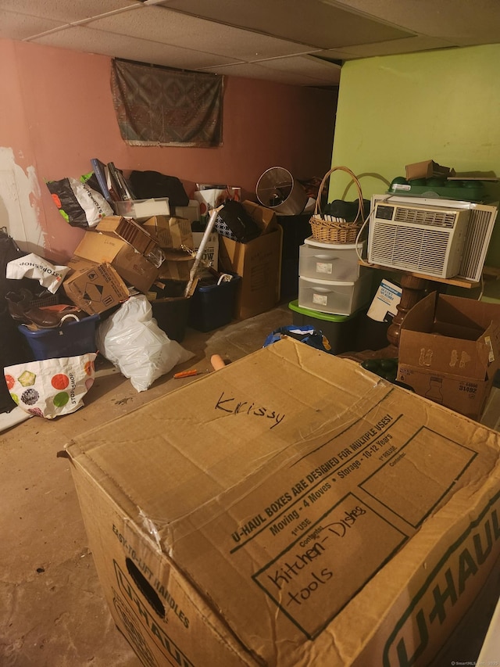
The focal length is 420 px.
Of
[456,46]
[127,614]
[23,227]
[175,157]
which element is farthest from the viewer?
[175,157]

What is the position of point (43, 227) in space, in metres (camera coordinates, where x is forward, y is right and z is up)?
(2.94, -1.45, 0.74)

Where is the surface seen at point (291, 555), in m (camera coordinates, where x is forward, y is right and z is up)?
(0.61, 0.06, -0.32)

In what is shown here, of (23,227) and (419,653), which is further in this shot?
(23,227)

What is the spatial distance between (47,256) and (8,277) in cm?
56

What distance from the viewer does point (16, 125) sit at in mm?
2670

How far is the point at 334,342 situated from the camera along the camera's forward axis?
298 centimetres

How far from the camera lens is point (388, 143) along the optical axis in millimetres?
2854

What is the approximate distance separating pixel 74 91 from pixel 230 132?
1.45 metres

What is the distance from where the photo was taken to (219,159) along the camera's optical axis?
3877 millimetres

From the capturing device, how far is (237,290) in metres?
3.68

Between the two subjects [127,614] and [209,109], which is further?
[209,109]

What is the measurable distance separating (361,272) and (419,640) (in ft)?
8.10

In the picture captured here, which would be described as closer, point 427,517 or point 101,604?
point 427,517

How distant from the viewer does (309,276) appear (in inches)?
116

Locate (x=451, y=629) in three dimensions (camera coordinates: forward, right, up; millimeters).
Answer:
(694, 335, -490)

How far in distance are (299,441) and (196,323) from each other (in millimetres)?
2814

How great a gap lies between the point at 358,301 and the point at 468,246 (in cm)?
85

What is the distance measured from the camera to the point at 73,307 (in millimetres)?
2705

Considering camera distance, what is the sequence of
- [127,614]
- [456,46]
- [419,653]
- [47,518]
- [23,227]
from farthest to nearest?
[23,227]
[456,46]
[47,518]
[127,614]
[419,653]

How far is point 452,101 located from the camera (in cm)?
252

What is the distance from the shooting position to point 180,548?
2.00ft

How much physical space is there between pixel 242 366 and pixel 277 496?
41 centimetres
